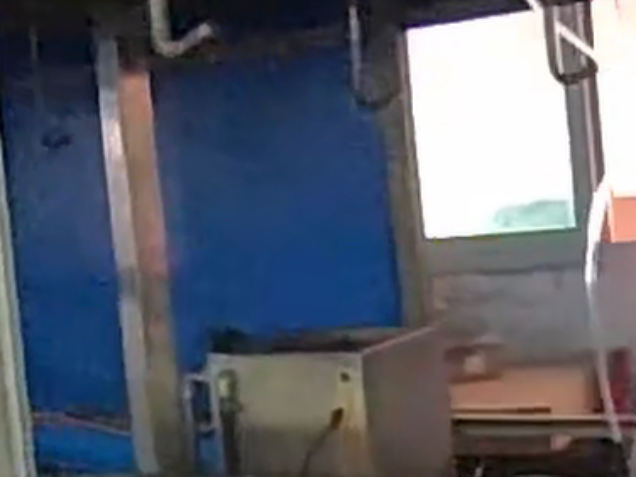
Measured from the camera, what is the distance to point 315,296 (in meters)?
2.295

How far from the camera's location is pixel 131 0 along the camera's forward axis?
192.4 cm

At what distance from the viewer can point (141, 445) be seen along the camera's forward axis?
1.989 meters

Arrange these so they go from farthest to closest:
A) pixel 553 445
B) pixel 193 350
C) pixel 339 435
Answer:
pixel 553 445
pixel 193 350
pixel 339 435

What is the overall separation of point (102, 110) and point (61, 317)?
32.5 cm

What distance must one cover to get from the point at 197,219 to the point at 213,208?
0.112 feet

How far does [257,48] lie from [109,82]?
343mm

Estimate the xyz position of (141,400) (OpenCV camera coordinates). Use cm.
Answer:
(-27.0, 24.7, 198.9)

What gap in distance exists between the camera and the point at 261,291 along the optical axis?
89.34 inches

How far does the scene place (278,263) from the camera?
7.475 feet

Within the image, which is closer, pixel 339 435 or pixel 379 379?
pixel 339 435

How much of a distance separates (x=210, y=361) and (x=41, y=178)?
0.437 m

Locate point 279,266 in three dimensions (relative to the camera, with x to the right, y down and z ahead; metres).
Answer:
(-0.067, 0.049, 2.278)

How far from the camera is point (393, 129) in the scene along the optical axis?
229.0 centimetres

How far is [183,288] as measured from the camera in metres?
2.227

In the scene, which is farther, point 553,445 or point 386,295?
point 553,445

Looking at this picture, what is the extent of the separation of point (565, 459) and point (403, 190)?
0.781m

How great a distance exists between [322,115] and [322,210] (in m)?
0.169

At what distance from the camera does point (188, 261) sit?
2232 mm

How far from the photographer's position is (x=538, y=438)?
2695 millimetres

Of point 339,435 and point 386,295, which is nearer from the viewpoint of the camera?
point 339,435

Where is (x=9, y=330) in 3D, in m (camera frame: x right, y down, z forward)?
(-0.068, 0.020, 0.288)

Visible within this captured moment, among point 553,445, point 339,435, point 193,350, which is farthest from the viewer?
point 553,445
